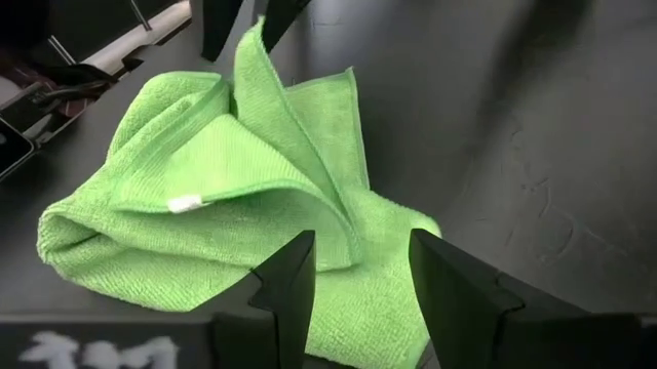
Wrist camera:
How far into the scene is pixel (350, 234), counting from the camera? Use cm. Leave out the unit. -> 16.3
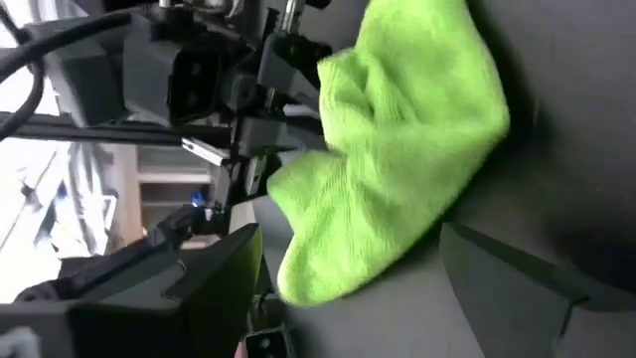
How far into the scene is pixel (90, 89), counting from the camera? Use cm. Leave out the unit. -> 19.7
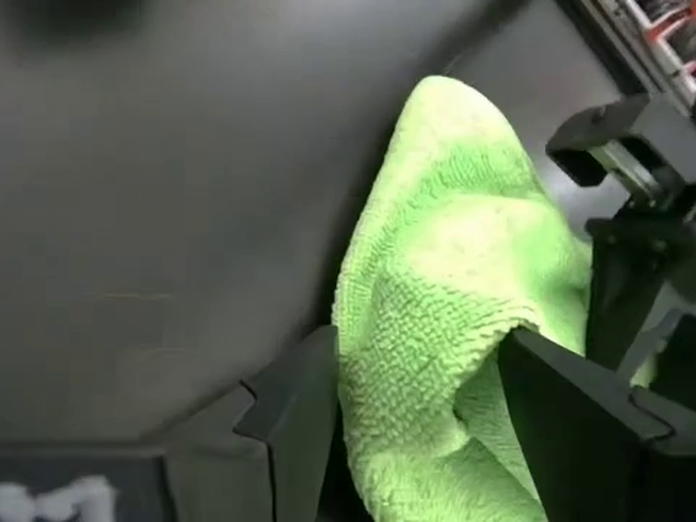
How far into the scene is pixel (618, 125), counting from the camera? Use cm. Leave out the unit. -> 16.0
